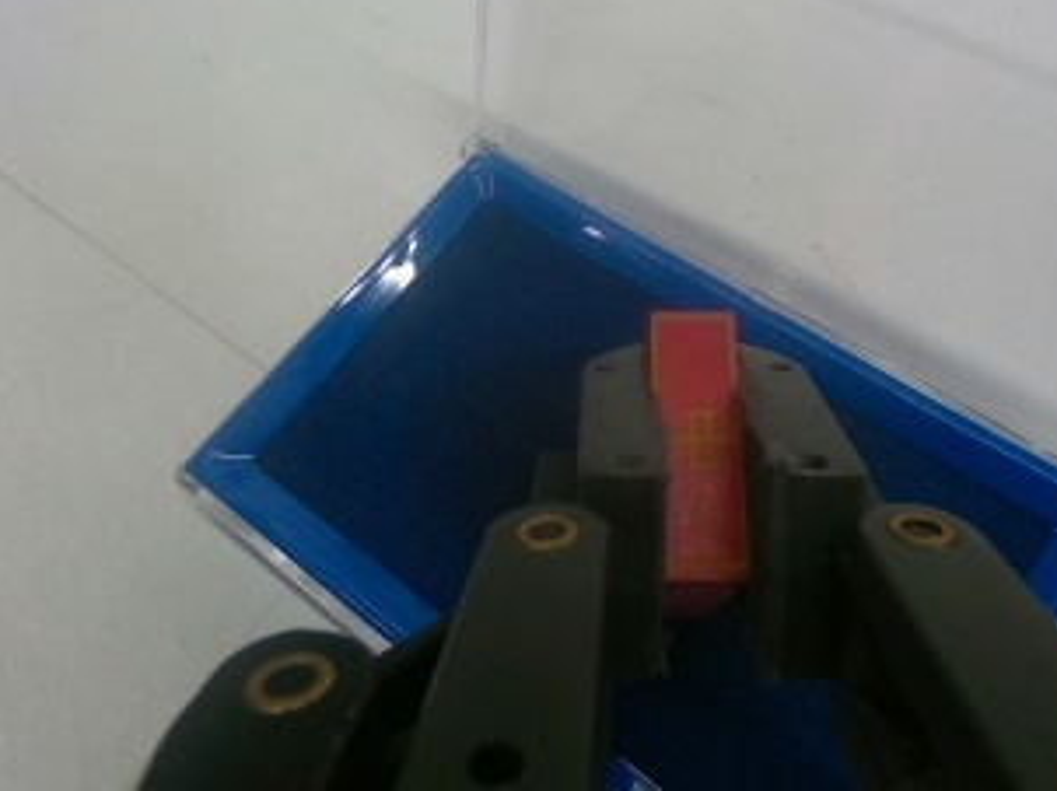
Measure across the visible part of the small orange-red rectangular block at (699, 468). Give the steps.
Actual size ≈ 3.8 cm
Endpoints: (691, 314), (707, 611)
Size in pixels = √((707 − 691)² + (611 − 314)²) = 297 px
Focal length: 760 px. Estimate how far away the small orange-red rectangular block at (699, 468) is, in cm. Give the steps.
Depth = focal length × actual size ÷ size in pixels = 760 × 3.8 ÷ 297 = 9.7 cm
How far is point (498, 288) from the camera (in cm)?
14.3
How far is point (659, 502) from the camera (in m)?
0.078
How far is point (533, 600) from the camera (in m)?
0.062
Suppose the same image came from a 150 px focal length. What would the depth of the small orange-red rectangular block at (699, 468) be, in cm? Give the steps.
Depth = focal length × actual size ÷ size in pixels = 150 × 3.8 ÷ 297 = 1.9 cm
